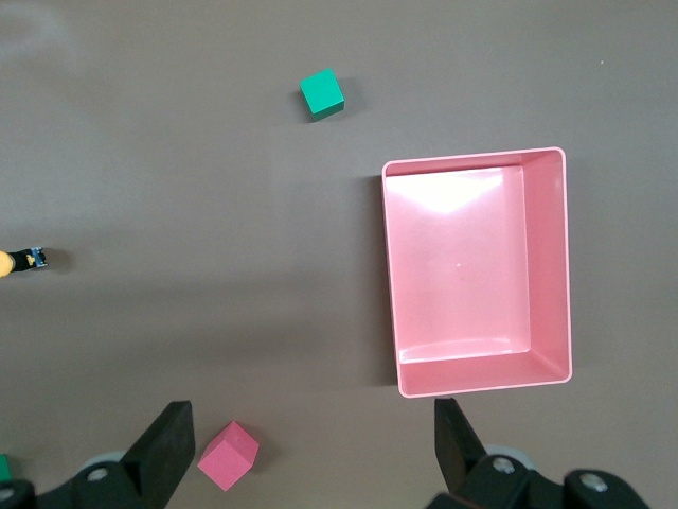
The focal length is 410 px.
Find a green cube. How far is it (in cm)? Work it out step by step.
Position in the image: (321, 90)
Endpoints: (306, 101), (339, 87)
Size in pixels = √((339 - 306)² + (101 - 87)²) = 36 px
Actual size ≈ 4.8 cm
Depth = focal length × actual size / size in pixels = 410 × 4.8 / 36 = 54.7 cm
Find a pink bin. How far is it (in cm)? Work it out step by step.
Position in the image: (477, 223)
Endpoints: (390, 280), (567, 265)
Size in pixels = √((567 - 390)² + (280 - 265)²) = 178 px
Actual size ≈ 25.0 cm
Depth = focal length × actual size / size in pixels = 410 × 25.0 / 178 = 57.6 cm
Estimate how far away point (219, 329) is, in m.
0.650
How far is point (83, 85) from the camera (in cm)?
60.5
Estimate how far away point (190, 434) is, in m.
0.147
